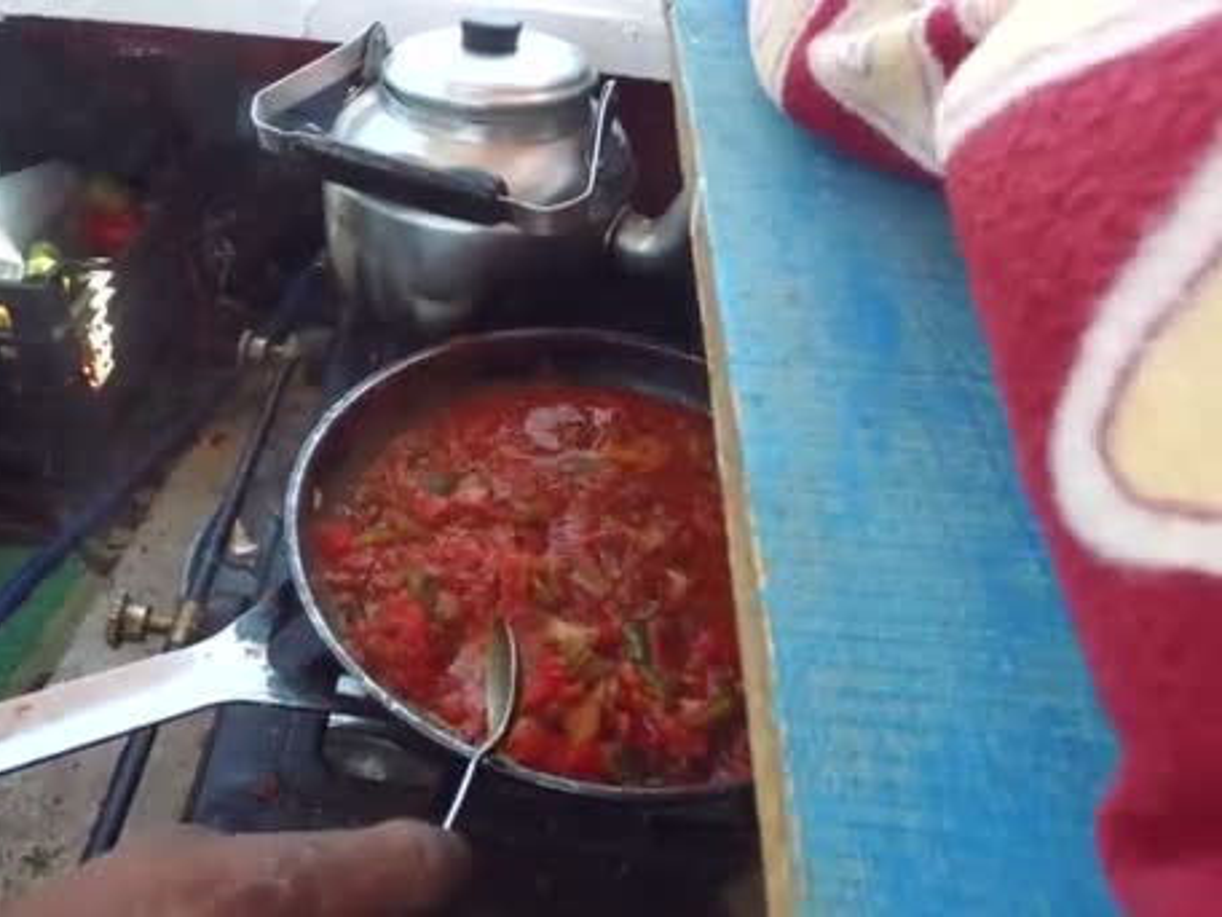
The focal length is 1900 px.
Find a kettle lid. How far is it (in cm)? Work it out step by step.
Position in the image: (489, 68)
Opposite edges: (384, 65), (593, 71)
Apparent span = sqrt((593 - 384)^2 + (71 - 65)^2) = 209 px
Actual span: about 11.2 cm
Distance from the camera = focal length * actual span / apparent span = 1900 * 11.2 / 209 = 101.8 cm
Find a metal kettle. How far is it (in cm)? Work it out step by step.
Position in the image: (462, 170)
Opposite edges: (253, 116), (687, 223)
Apparent span = sqrt((687 - 253)^2 + (223 - 116)^2) = 447 px
Actual span: about 24.0 cm
Distance from the camera = focal length * actual span / apparent span = 1900 * 24.0 / 447 = 102.0 cm
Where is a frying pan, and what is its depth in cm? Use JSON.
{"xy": [247, 636], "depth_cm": 88.3}
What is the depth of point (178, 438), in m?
1.491
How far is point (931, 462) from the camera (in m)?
0.627
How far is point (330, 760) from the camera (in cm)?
95.4
